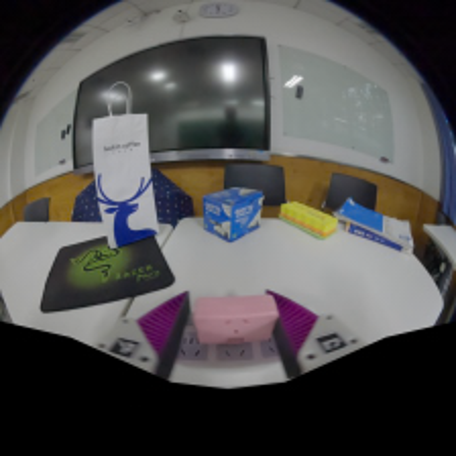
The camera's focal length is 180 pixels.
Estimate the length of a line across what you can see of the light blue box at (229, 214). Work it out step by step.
Real size ≈ 13.0 cm
Endpoints: (204, 214), (259, 214)
Apparent size = 259 − 204 = 55 px
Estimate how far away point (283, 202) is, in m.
1.193
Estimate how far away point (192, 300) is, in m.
0.239
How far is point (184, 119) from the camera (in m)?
1.099
